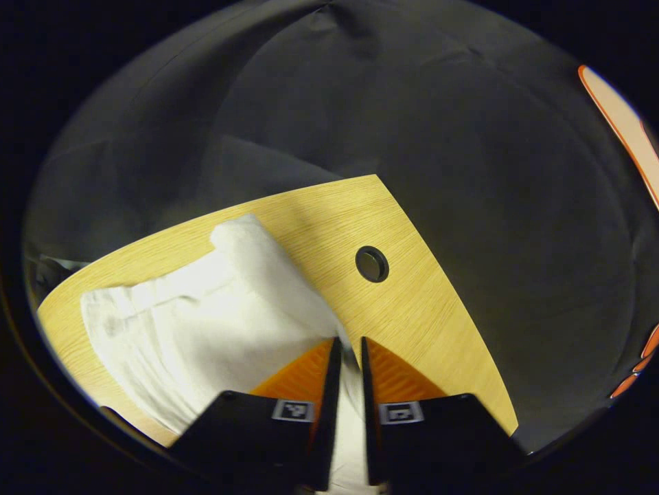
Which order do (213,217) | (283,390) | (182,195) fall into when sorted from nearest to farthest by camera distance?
1. (283,390)
2. (213,217)
3. (182,195)

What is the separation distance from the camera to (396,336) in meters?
0.28

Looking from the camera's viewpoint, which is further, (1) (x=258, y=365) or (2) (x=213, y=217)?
(2) (x=213, y=217)

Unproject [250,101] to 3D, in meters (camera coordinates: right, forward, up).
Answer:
(-0.164, 0.320, 0.321)

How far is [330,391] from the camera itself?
0.259ft

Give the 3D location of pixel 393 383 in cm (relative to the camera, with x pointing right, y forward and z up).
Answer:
(2.9, 8.3, -7.4)

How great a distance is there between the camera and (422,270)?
36.3 centimetres

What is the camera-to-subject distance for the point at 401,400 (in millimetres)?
68

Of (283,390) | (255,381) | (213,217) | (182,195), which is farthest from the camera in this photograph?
(182,195)

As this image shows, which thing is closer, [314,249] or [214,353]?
[214,353]

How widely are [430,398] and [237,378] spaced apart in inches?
6.92

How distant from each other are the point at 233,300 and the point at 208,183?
417 mm

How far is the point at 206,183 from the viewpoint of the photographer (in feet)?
1.54

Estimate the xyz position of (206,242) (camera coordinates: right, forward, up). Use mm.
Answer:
(-149, 236, 8)

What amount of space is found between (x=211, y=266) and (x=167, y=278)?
0.06m

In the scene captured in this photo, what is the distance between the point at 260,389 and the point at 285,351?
10.7 cm

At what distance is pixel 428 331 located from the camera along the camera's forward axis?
1.018 feet

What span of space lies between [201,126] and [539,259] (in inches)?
25.46

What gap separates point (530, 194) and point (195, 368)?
17.51 inches

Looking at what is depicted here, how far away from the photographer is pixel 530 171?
0.17 m

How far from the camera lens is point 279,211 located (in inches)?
12.04

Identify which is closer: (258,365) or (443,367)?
(258,365)

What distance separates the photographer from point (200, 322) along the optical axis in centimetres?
18.0
